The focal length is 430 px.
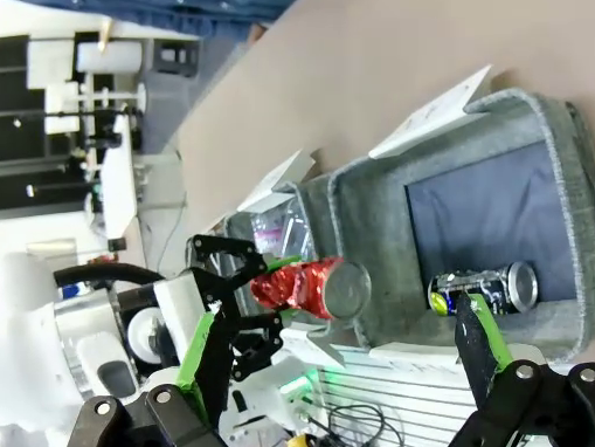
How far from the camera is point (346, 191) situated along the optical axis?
0.519 m

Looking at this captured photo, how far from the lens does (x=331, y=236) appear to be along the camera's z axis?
0.573m

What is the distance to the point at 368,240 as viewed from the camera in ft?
1.763

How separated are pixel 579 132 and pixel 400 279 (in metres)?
0.296

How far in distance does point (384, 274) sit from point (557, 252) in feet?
0.765

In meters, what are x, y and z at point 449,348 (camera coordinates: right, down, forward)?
(0.150, 0.125, 0.395)

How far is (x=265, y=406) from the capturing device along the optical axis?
920mm

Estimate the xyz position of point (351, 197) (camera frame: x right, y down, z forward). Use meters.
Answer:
(0.066, -0.032, 0.523)

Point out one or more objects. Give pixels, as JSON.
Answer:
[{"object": "dark blue-black can", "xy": [484, 289]}, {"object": "red can", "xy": [302, 287]}]

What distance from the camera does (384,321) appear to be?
1.670ft

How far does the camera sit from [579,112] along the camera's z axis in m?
0.308

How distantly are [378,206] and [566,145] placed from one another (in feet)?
0.928

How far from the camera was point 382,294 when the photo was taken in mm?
526

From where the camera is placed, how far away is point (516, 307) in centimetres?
36.7
